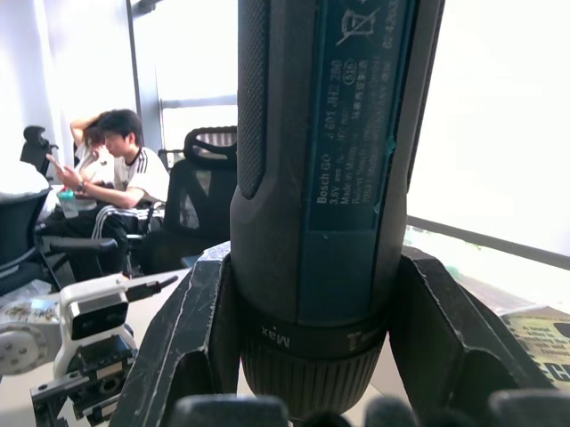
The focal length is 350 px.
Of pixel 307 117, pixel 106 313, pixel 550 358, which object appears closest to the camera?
pixel 307 117

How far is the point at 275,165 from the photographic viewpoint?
2.41 inches

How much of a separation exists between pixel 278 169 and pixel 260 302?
0.092 ft

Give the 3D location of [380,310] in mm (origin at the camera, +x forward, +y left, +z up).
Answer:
(74, -20, -21)

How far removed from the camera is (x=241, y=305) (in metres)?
0.077

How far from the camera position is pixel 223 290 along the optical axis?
0.070m

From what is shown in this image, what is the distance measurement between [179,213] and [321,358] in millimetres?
1337

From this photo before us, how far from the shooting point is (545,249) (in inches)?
28.38

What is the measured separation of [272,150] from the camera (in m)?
0.061

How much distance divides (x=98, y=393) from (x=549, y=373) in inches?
18.19

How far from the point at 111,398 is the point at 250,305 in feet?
0.922

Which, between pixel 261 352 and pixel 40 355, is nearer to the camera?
pixel 261 352

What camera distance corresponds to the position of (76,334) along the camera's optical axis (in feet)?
0.930

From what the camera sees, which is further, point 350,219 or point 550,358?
point 550,358

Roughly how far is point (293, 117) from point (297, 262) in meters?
0.026

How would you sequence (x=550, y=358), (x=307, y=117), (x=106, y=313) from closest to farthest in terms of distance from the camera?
(x=307, y=117) < (x=106, y=313) < (x=550, y=358)

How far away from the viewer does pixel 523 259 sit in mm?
755

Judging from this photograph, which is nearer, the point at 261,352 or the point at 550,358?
the point at 261,352

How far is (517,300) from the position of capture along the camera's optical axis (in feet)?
1.778

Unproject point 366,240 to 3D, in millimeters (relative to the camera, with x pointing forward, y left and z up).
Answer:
(64, -15, -6)

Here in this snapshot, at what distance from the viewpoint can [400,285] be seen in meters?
0.079

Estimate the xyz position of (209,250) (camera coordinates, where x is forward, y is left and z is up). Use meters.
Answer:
(0.085, 0.018, -0.010)
